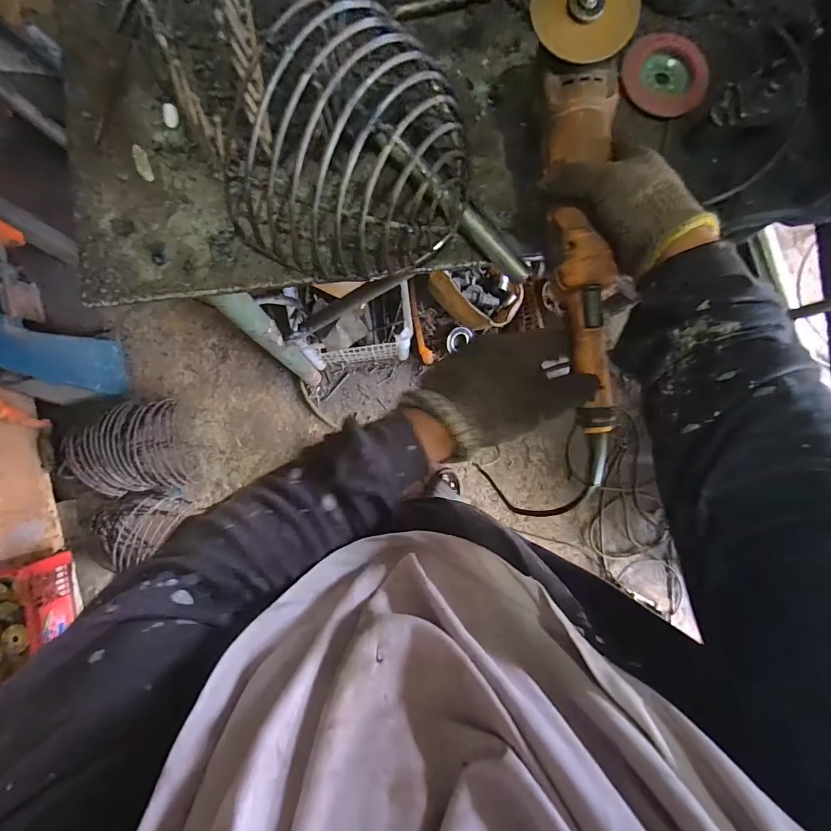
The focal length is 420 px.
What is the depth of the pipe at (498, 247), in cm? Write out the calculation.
Endpoints: (461, 214), (527, 279)
Physical size ≈ 9.4 cm
Size in pixels = sqrt((527 - 461)^2 + (279 - 214)^2) = 93 px
Distance from the camera = focal length * physical size / size in pixels = 420 * 9.4 / 93 = 42.5 cm
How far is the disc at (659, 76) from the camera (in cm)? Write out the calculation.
Endpoints: (619, 75), (709, 75)
Physical size ≈ 9.9 cm
Size in pixels = 709 - 619 = 90 px
Distance from the camera = focal length * physical size / size in pixels = 420 * 9.9 / 90 = 46.2 cm
